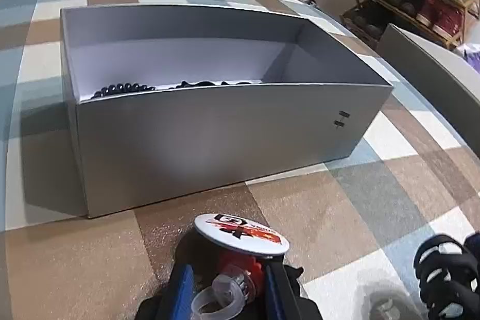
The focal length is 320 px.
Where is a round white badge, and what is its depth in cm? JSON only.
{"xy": [240, 234], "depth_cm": 12.4}
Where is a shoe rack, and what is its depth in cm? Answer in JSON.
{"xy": [469, 9], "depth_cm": 92.6}
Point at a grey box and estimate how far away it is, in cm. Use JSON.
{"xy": [143, 148], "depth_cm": 12.0}
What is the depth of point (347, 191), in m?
0.196
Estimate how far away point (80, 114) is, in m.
0.092
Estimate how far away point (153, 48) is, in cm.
18.3
